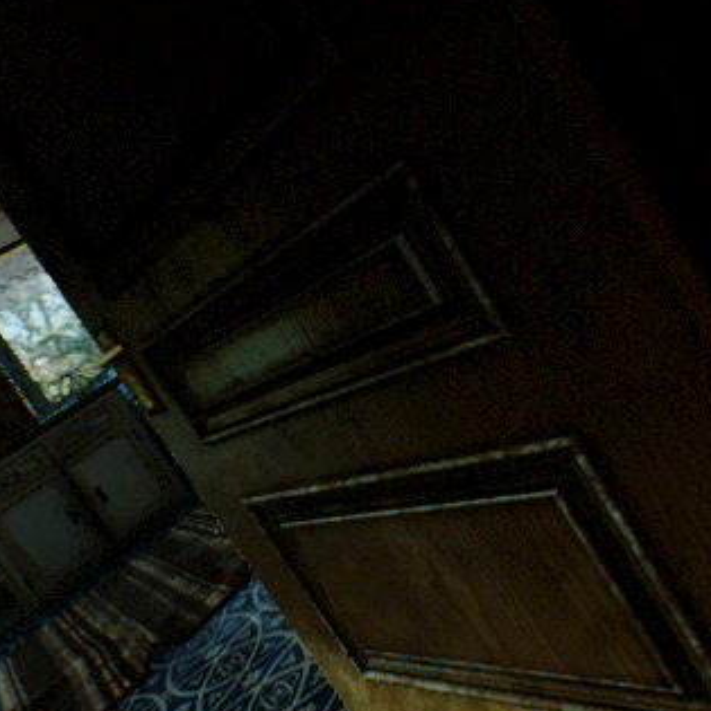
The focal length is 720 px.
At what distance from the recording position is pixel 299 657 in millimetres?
2400

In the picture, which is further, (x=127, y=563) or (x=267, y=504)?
(x=127, y=563)

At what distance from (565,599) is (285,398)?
0.54 metres

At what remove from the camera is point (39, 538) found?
512 centimetres

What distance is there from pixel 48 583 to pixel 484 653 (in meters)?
4.65

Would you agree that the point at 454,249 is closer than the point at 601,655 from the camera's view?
Yes

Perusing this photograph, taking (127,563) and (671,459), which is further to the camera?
(127,563)

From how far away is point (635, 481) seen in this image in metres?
0.85

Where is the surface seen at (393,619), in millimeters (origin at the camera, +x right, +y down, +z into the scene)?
(73, 495, 1381)

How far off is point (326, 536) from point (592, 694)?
0.52 m

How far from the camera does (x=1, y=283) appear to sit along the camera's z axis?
5.98 m

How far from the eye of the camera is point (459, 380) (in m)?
0.95

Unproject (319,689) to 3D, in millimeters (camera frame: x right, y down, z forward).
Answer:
(-105, 974, 2155)

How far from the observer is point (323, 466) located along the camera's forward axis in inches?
50.2

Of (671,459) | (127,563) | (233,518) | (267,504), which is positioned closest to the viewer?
(671,459)

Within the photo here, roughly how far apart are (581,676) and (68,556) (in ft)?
15.8

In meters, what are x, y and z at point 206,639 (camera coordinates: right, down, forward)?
(-0.61, 1.16, 3.00)

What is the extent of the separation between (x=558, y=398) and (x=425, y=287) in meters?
0.21

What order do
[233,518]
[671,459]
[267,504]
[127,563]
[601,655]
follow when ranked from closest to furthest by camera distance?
[671,459] < [601,655] < [267,504] < [233,518] < [127,563]

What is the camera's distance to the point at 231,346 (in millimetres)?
1250

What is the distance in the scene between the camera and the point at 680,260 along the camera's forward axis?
719 mm

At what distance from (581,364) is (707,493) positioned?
192mm

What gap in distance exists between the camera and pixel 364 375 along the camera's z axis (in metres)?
1.07
